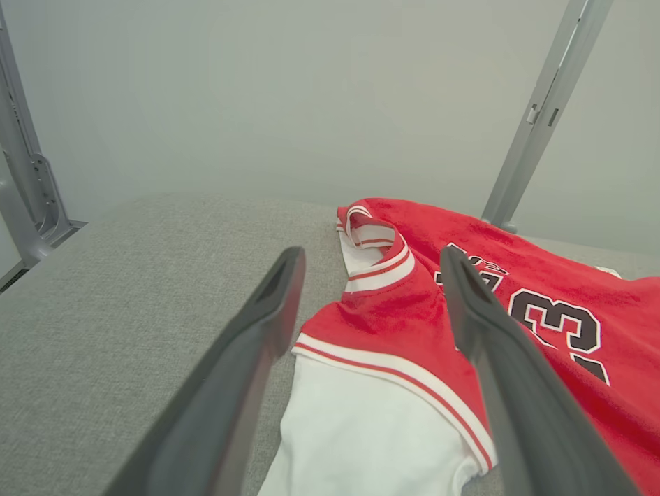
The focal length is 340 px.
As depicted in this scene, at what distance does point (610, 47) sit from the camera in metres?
0.553

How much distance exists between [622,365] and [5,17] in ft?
3.331

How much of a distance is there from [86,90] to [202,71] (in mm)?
234

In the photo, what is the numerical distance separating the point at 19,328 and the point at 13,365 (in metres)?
0.037

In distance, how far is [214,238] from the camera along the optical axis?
364 mm

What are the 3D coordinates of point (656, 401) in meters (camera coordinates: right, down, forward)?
(0.258, 0.122, 0.244)

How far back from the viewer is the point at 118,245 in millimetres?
347

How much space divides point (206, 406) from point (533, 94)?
756 millimetres

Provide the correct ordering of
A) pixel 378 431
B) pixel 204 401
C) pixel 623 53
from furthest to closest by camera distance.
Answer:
pixel 623 53 > pixel 378 431 > pixel 204 401

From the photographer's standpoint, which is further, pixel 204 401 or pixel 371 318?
pixel 371 318

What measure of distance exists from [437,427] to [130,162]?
2.572ft

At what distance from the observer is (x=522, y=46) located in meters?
0.567

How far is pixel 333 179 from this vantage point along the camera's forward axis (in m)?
0.737

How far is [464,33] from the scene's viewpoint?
0.564 meters

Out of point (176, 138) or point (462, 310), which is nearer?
point (462, 310)

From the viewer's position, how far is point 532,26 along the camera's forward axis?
1.797 ft

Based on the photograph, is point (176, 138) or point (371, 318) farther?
point (176, 138)

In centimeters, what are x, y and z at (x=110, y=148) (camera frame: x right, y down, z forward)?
(-45.3, -20.7, 72.7)

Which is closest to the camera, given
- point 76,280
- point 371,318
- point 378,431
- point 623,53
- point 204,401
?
point 204,401

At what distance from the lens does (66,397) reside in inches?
8.60

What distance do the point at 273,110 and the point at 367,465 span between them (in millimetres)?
631

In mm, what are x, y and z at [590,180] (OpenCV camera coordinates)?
(574, -148, 696)

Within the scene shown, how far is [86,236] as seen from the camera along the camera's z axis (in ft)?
1.194
